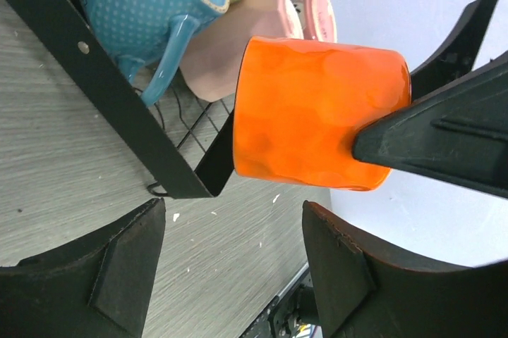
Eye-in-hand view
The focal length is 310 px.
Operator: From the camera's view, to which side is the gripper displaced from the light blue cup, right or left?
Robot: right
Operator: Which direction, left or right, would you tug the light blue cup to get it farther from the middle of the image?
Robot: left
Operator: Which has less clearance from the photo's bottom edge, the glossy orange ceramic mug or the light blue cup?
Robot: the glossy orange ceramic mug
